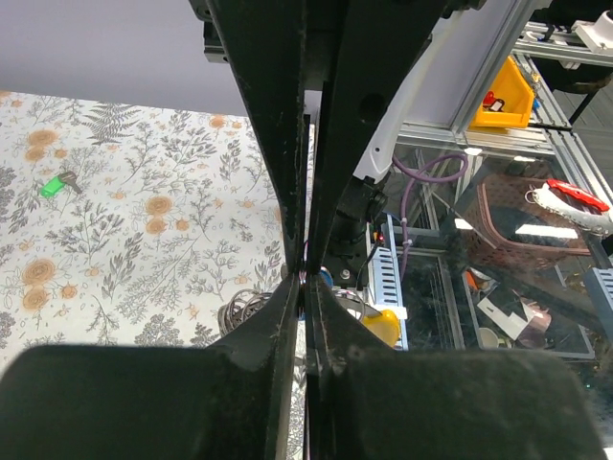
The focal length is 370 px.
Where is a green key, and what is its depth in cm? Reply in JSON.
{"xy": [54, 186], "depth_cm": 58.3}
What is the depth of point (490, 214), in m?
0.663
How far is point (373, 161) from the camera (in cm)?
43.6
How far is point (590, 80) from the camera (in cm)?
123.6
